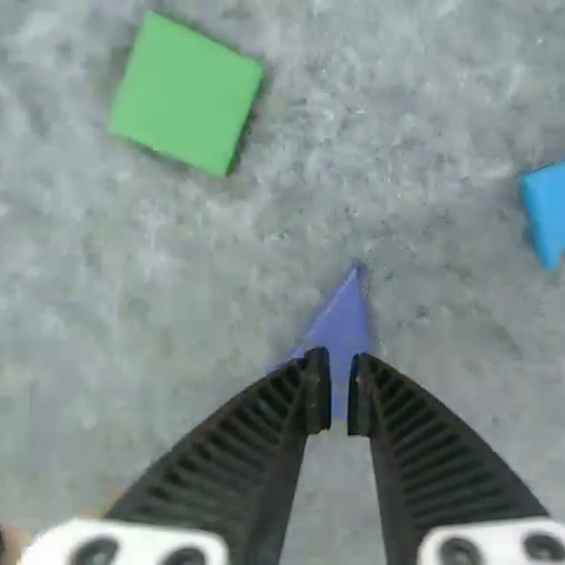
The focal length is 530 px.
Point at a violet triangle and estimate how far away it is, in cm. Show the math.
Position in the image: (345, 316)
Edges: (308, 326), (370, 348)
Size in pixels = √((370 − 308)² + (348 − 326)²) = 66 px
True size ≈ 2.4 cm
Depth = focal length × true size / size in pixels = 530 × 2.4 / 66 = 19.3 cm
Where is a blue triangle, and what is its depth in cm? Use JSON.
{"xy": [563, 200], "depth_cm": 18.6}
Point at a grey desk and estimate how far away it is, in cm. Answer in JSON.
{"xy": [91, 306], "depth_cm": 17.3}
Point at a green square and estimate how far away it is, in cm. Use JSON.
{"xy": [186, 93], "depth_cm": 15.7}
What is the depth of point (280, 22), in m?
0.166
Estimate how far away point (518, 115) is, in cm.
18.7
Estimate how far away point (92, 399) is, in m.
0.179
